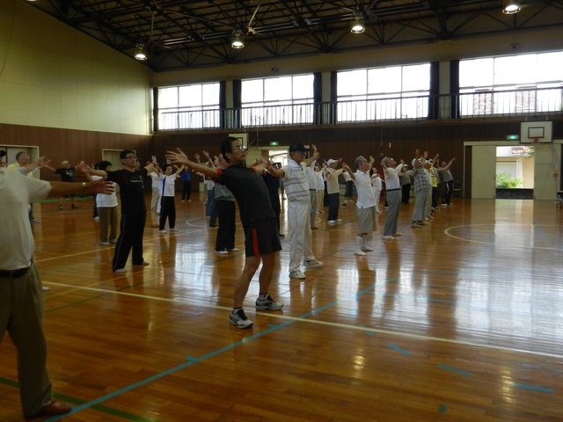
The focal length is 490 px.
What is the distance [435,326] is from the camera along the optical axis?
14.2ft

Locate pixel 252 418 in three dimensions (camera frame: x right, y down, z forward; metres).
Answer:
(-0.17, 1.18, 2.75)

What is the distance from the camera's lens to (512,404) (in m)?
2.86

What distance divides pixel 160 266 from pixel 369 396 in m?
4.73

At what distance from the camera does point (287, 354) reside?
12.1 feet

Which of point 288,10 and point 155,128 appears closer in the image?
point 288,10

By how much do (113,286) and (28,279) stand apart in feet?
11.4

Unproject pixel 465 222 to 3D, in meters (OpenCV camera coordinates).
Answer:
(4.60, 0.30, 12.15)

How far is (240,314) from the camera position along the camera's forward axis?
14.3 ft

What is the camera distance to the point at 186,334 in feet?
13.7

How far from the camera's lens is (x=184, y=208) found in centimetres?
1694

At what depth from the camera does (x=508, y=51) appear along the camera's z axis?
66.0 feet

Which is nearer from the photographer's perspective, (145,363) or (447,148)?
(145,363)

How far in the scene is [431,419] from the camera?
2.70 metres

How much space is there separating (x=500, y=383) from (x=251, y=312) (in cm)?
240

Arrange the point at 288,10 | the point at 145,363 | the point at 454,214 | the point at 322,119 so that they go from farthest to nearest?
the point at 322,119 > the point at 288,10 > the point at 454,214 > the point at 145,363

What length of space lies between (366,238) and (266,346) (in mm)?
4908

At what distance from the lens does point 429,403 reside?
2.88m

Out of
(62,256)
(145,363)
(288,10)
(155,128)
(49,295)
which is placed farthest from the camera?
(155,128)

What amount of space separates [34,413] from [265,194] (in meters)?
2.49

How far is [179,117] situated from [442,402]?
25.9m

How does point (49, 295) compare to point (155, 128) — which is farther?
point (155, 128)

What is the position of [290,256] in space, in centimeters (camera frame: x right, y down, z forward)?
(12, 59, 633)
